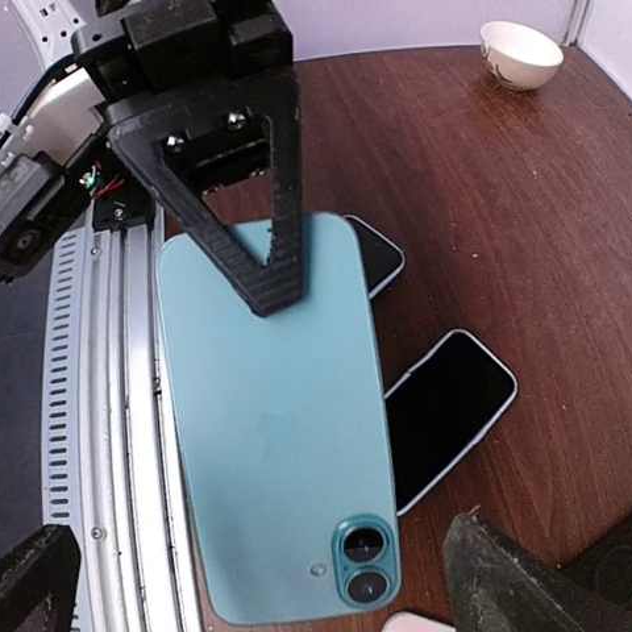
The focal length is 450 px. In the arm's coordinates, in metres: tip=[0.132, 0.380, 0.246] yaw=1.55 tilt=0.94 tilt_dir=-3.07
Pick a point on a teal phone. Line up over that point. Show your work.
Teal phone: pixel (279, 408)
Where the gripper would land: (281, 549)
Offset right in the image ≈ 0.002 m
Offset up in the image ≈ 0.045 m
Image right, in the arm's axes = (cos(yaw), sin(yaw)) = (cos(1.55), sin(1.55)) = (0.021, 1.000)
Image up, in the arm's axes = (-sin(yaw), cos(yaw)) = (-1.000, 0.021)
Move = offset right · image right + offset up · image up = 0.002 · (0.021, 1.000) + 0.045 · (-1.000, 0.021) = (-0.045, 0.003) m
New position = tip + move = (0.132, 0.380) + (-0.045, 0.003) = (0.087, 0.383) m
Distance to move = √((-0.045)² + 0.003²) = 0.045 m
Lined up before moving (within 0.02 m)? 0.045 ≥ 0.02, so no
